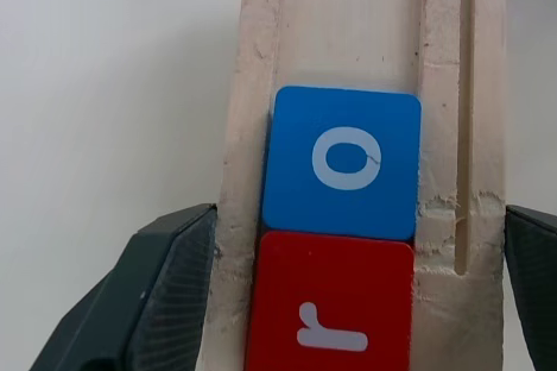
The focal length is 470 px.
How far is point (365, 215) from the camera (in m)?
0.094
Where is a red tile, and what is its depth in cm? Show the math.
Pixel: (331, 310)
Edge pixels: (252, 309), (410, 325)
Size in pixels = sqrt((410 - 252)^2 + (325 - 309)^2) = 159 px
True size: about 3.1 cm
Distance = focal length * true size / size in pixels = 470 * 3.1 / 159 = 9.2 cm
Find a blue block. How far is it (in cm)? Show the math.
Pixel: (345, 146)
Edge pixels: (267, 156), (417, 168)
Size in pixels = sqrt((417 - 267)^2 + (168 - 156)^2) = 150 px
True size: about 3.1 cm
Distance = focal length * true size / size in pixels = 470 * 3.1 / 150 = 9.7 cm
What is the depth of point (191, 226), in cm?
8.5
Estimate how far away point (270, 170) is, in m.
0.099
